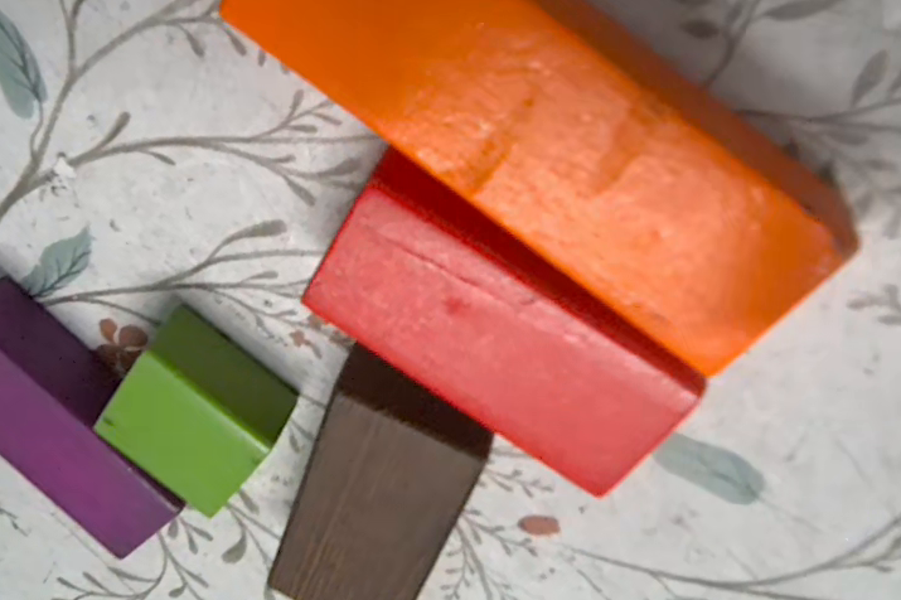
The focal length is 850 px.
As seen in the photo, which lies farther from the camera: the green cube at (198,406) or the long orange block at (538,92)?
The green cube
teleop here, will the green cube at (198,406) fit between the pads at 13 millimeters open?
Nope
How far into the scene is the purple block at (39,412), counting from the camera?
Approximately 7.0 inches
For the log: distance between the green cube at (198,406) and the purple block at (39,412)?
Approximately 1.6 inches
